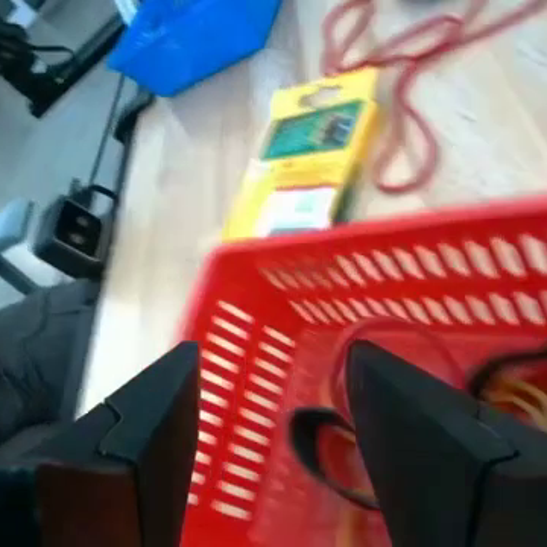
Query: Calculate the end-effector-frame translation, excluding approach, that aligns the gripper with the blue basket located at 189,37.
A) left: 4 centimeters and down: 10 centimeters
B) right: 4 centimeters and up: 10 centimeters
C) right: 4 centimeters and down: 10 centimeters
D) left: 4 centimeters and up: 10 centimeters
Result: D
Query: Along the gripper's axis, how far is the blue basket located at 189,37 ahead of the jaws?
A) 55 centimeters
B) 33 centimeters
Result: B
